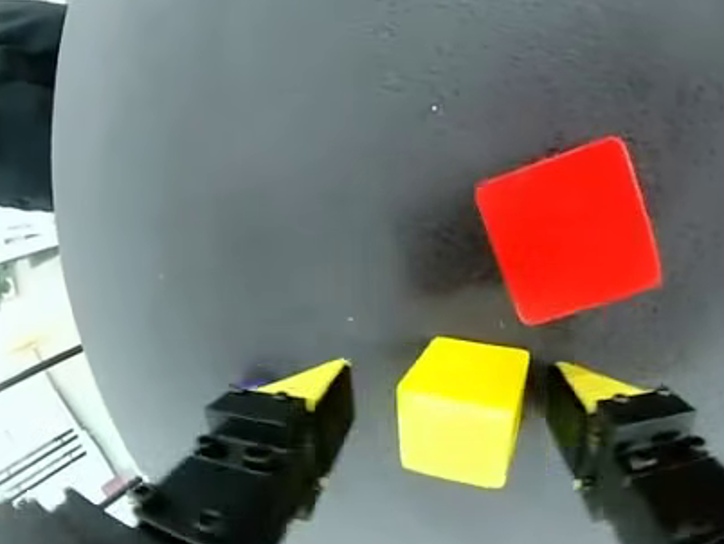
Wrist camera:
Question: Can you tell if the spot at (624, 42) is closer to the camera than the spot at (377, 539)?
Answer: Yes.

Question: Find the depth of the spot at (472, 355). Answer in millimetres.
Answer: 102 millimeters.

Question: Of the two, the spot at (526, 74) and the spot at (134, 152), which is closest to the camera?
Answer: The spot at (526, 74).

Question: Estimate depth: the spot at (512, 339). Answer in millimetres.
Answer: 103 millimeters.

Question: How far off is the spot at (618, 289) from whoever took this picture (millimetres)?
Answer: 58 millimeters.

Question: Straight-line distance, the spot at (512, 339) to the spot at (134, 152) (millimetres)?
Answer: 207 millimeters.

